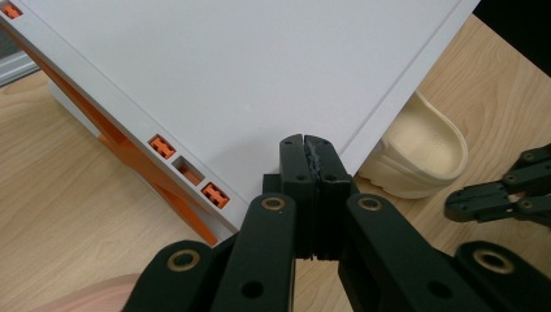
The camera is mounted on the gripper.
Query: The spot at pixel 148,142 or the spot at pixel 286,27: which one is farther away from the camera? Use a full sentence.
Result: In terms of distance to the camera, between the spot at pixel 148,142 and the spot at pixel 286,27 the larger belongs to the spot at pixel 286,27.
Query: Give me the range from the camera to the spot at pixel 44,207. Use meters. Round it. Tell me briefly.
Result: The spot at pixel 44,207 sits 0.24 m from the camera.
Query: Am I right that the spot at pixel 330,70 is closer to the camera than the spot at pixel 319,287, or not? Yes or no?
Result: Yes.
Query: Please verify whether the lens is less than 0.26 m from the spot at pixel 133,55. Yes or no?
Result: Yes.
